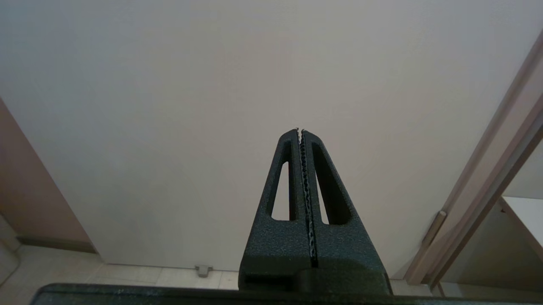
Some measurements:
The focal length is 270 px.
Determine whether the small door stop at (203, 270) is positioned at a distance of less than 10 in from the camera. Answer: No
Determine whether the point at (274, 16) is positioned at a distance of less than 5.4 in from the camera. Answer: No
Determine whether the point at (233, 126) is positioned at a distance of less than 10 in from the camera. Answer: No
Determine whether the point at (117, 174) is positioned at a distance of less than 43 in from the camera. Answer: Yes
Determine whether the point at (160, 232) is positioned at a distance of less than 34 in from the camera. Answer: Yes
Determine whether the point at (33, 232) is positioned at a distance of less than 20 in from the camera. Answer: No
